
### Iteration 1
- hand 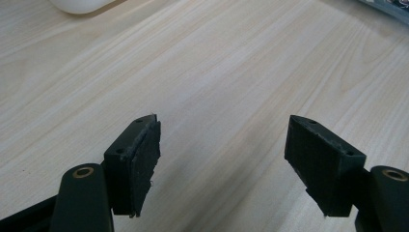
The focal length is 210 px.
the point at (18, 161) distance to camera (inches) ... 4.9
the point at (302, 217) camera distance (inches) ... 4.7
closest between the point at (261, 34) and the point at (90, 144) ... point at (90, 144)
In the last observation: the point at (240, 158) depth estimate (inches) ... 5.2
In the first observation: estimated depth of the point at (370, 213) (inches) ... 2.4

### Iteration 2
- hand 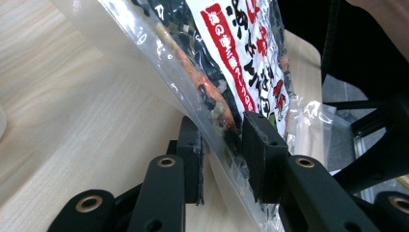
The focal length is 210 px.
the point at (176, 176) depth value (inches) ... 2.5
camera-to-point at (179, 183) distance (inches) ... 2.4

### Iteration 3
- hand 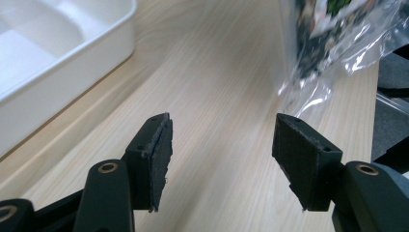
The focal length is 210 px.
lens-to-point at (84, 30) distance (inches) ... 8.5
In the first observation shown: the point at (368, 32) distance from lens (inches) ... 7.4
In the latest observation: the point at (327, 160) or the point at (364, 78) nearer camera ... point at (327, 160)
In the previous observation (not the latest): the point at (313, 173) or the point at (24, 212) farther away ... point at (24, 212)
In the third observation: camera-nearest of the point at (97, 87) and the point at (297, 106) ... point at (97, 87)
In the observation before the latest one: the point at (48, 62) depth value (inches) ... 6.8
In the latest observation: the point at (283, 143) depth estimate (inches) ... 3.6
